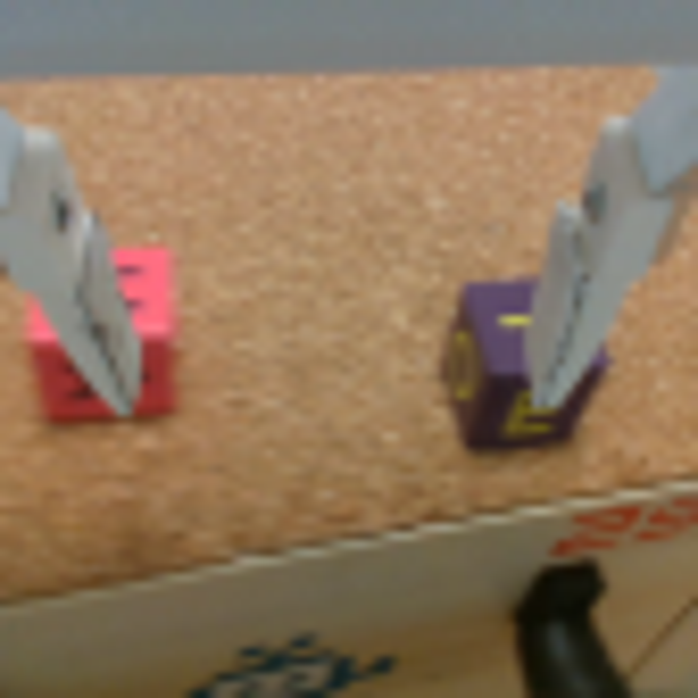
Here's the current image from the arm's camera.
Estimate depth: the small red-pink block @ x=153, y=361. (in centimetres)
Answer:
23.5 centimetres
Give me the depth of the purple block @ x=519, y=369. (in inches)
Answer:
9.2 inches
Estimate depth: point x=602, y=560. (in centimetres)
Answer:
29.4 centimetres
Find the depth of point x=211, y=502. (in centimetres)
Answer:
23.8 centimetres
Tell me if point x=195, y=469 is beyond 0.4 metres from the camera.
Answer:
no
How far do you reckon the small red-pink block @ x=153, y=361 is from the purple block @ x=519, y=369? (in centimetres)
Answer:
9.8 centimetres
